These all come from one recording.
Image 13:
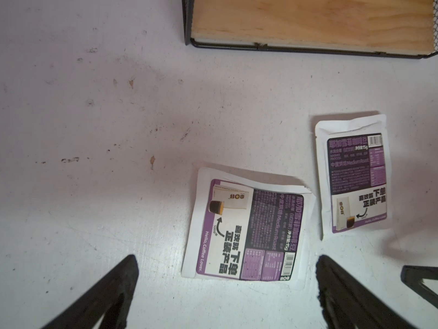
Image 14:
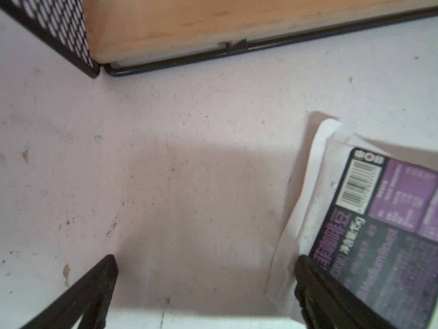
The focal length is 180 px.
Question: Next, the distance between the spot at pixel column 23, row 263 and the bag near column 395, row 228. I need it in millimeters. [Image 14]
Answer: 192 millimeters

